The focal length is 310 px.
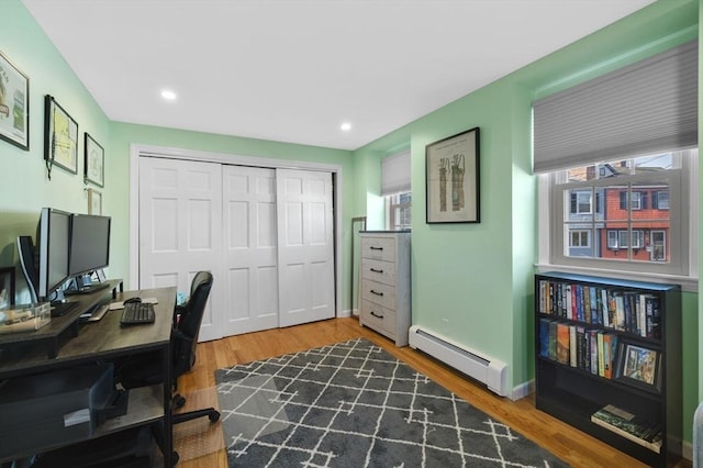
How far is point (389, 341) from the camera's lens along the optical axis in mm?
3395

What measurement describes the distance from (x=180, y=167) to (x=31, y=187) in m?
1.88

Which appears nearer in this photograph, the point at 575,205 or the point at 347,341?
the point at 575,205

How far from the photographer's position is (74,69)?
210cm

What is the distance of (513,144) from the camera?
224cm

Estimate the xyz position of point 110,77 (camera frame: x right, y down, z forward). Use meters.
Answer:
(-1.72, -1.12, 2.22)

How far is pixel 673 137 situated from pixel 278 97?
258 cm

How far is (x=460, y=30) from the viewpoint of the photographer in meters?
1.74

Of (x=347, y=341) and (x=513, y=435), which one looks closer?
(x=513, y=435)

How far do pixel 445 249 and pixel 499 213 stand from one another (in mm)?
633

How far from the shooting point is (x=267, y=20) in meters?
1.65

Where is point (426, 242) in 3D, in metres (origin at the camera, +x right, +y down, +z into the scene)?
(0.74, 0.08, 3.06)

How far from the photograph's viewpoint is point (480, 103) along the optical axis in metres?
2.47

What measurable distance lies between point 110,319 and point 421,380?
2169mm

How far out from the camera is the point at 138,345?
4.33ft

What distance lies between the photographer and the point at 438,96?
261 cm

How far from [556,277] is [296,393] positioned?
2008 mm

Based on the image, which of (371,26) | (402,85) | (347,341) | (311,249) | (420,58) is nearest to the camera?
(371,26)

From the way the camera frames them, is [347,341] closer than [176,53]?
No

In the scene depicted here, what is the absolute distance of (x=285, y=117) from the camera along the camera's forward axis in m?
3.03

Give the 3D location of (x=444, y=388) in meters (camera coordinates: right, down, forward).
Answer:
(0.71, 1.19, 2.39)

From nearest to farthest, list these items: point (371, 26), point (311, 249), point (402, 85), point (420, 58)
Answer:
1. point (371, 26)
2. point (420, 58)
3. point (402, 85)
4. point (311, 249)

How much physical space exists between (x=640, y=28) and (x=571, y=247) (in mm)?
1327
